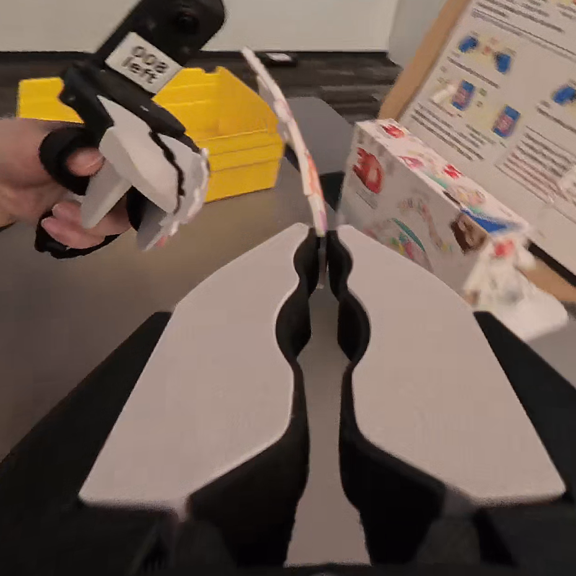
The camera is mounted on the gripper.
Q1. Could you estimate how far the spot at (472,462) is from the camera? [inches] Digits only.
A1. 2.7

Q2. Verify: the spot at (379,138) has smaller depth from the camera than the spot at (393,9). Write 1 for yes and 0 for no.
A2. 1

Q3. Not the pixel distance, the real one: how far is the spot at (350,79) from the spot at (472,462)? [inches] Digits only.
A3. 134.6

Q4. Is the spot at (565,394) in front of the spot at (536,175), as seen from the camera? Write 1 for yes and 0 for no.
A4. 1

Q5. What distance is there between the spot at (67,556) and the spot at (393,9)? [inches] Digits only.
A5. 157.9

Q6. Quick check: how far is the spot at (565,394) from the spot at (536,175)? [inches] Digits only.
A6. 16.9

